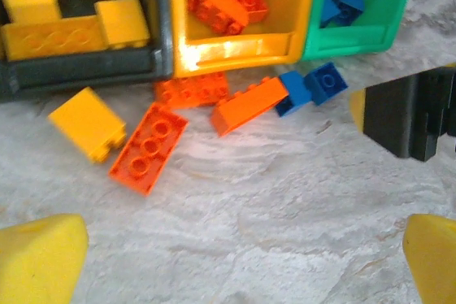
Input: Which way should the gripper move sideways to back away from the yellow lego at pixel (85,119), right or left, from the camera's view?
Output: right
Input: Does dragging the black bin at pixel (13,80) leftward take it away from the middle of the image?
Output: yes
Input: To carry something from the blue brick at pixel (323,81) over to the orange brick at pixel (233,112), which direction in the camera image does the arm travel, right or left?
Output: left
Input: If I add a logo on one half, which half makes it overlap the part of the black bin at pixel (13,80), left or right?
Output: left
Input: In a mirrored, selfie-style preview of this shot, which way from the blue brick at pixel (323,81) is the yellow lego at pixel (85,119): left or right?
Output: right
